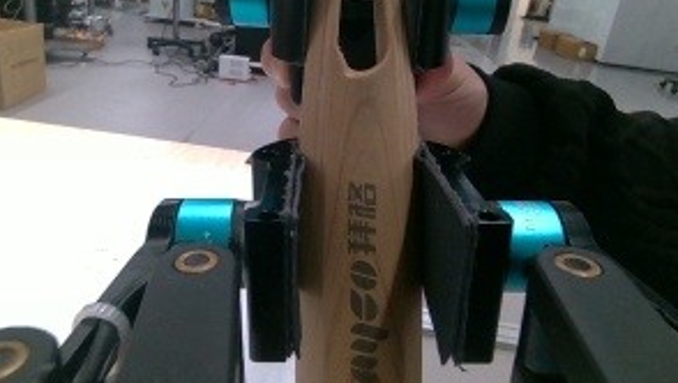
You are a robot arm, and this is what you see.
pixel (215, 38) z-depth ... 3.62 m
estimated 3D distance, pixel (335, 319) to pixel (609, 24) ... 4.60 m
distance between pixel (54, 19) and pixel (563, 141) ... 3.84 m
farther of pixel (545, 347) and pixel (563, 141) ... pixel (563, 141)
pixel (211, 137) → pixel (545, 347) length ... 2.34 m
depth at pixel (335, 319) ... 0.08 m
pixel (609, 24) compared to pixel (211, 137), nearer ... pixel (211, 137)
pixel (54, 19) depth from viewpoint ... 3.26 m
